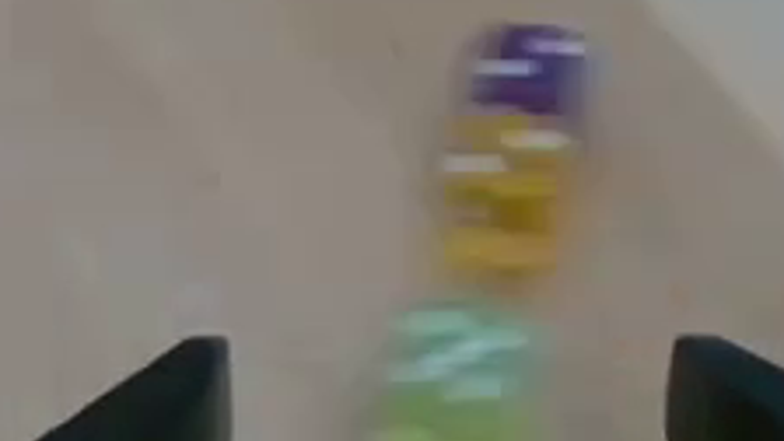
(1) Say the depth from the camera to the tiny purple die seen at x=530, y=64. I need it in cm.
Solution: 14.7 cm
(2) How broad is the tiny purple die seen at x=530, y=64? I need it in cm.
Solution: 1.4 cm
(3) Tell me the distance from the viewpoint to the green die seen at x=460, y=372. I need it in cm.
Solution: 13.0 cm
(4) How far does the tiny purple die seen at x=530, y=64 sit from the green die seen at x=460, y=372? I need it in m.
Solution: 0.043 m
